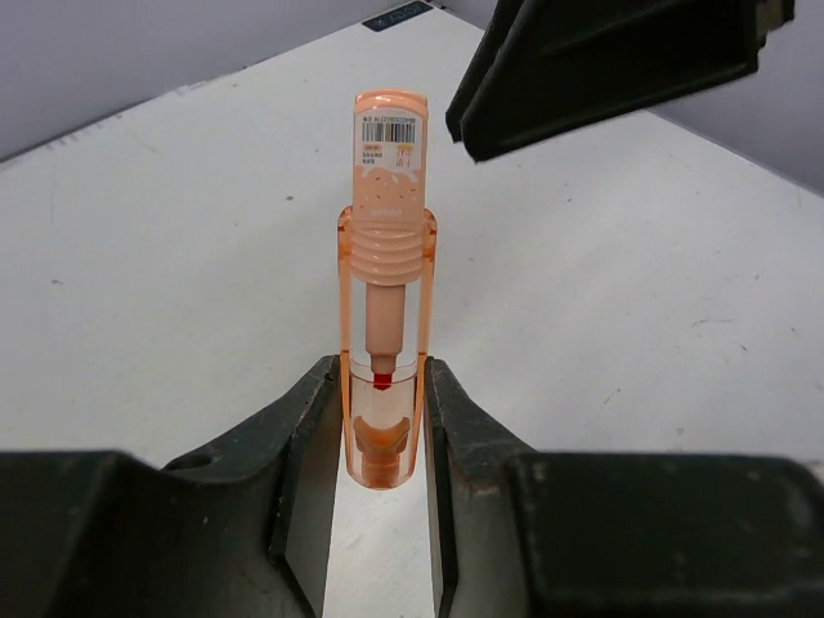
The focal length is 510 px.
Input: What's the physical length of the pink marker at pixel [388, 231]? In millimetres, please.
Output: Around 109 mm, longest side.
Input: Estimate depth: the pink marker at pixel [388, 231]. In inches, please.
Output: 5.1 in.
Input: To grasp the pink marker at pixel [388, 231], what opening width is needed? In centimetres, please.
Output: Looks like 2.5 cm.
